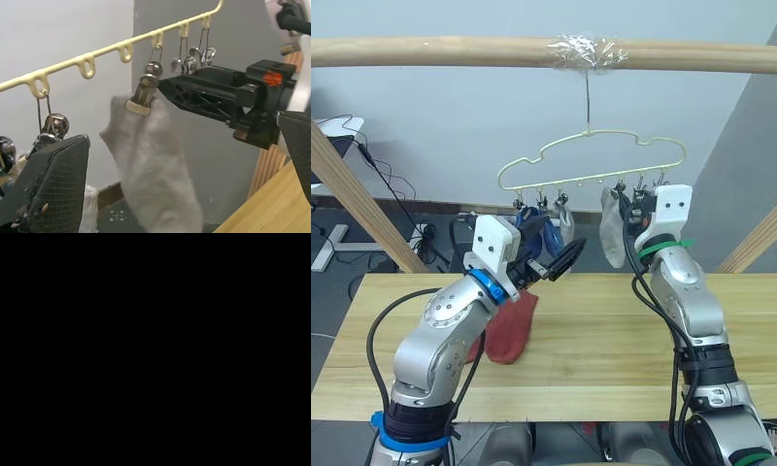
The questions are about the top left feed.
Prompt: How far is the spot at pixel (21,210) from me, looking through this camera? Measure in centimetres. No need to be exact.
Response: 6

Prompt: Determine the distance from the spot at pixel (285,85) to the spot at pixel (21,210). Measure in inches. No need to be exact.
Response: 7

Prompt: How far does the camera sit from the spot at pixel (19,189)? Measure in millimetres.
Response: 69

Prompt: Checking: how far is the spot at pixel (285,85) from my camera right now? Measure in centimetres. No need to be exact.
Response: 20

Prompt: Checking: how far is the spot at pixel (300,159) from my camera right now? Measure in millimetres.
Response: 93

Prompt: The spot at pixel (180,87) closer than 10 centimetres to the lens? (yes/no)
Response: no

